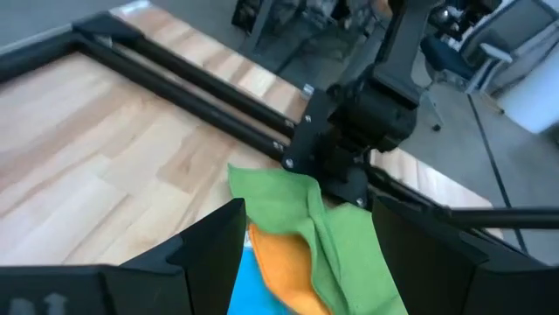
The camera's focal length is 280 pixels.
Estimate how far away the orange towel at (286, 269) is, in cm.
28.6
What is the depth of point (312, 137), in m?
0.403
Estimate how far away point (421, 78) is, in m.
2.572
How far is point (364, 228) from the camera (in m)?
0.321
